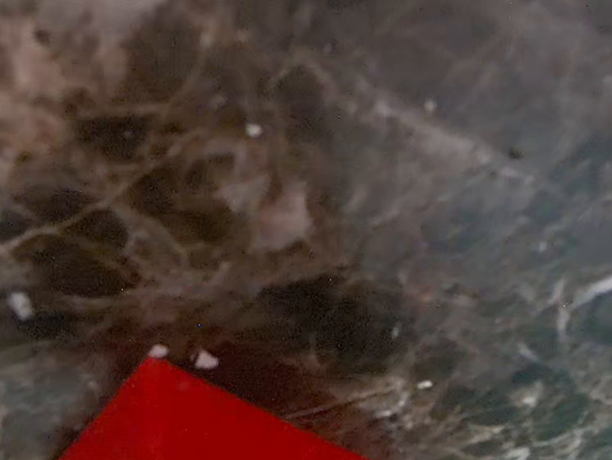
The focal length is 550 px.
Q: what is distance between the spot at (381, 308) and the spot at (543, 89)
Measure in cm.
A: 3.8 centimetres.
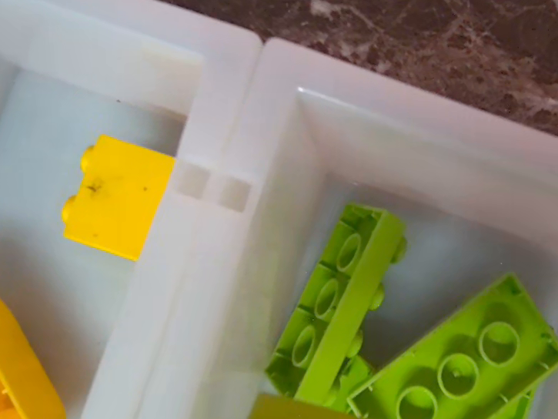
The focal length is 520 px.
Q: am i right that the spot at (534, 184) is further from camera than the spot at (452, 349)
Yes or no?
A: No.
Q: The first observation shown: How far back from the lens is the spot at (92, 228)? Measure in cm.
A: 7.0 centimetres.
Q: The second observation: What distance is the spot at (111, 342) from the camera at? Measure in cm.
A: 12.4 centimetres.
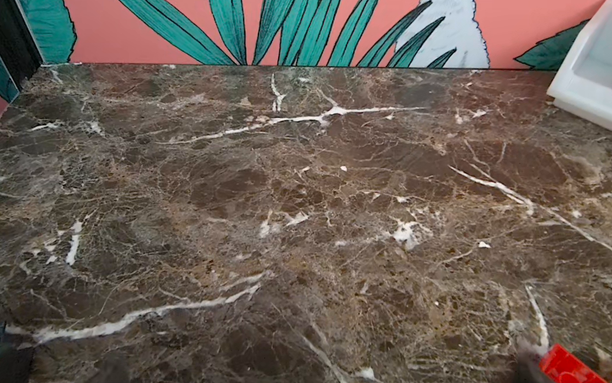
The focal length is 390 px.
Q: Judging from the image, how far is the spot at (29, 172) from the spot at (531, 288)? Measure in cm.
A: 43.5 centimetres.
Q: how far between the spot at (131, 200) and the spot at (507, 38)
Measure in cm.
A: 49.1 centimetres.
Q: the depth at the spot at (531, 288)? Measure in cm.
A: 29.7 centimetres.
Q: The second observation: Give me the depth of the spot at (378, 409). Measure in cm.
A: 15.4 centimetres.
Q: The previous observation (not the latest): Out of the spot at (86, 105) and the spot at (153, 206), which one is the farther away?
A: The spot at (86, 105).
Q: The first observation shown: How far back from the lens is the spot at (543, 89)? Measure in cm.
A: 7.9 centimetres.
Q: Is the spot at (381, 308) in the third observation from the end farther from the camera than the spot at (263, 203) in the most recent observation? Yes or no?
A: No.
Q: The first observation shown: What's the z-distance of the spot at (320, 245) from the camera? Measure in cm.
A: 8.2 centimetres.
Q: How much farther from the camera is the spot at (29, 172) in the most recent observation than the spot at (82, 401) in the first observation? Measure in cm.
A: 27.5 centimetres.
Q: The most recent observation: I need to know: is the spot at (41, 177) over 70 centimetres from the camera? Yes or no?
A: No.
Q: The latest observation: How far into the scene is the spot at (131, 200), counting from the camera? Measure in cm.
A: 34.3 centimetres.
